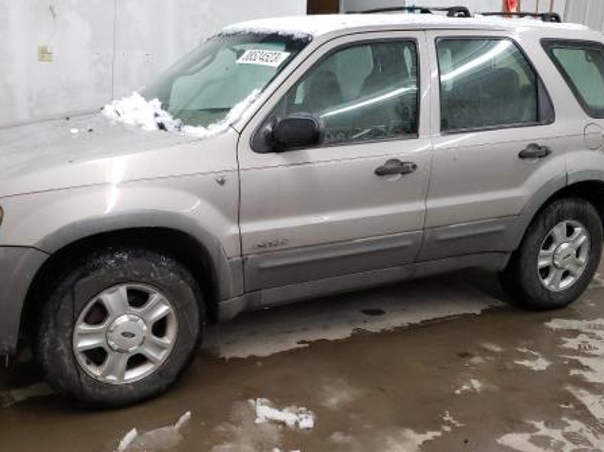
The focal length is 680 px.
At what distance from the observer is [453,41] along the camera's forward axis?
393 centimetres

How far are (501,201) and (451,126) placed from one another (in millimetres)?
588

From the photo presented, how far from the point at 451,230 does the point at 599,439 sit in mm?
1350

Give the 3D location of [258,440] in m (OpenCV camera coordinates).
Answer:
(-0.19, 0.95, 3.01)

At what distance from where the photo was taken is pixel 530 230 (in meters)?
4.36

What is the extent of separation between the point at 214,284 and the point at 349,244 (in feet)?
2.53

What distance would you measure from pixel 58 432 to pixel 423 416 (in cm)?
169

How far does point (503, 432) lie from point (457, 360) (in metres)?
0.73

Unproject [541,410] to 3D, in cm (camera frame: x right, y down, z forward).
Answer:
(117, 91, 337)

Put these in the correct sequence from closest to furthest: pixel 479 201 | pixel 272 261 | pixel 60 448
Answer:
pixel 60 448 → pixel 272 261 → pixel 479 201

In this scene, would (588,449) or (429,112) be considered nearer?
(588,449)

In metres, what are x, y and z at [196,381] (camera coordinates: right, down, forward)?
(-0.55, 0.81, 3.50)

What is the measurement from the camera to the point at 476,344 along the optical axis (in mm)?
4088

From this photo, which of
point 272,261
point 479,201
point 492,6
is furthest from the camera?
point 492,6

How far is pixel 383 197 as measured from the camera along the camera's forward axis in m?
3.67

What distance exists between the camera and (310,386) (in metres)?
3.50

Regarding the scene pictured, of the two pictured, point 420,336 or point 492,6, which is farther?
point 492,6

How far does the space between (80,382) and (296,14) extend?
5.20m

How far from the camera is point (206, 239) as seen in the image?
3156 mm

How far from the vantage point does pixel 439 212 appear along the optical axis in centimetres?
388

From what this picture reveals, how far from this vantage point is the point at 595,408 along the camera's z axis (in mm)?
3419

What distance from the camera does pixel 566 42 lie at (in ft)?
14.3
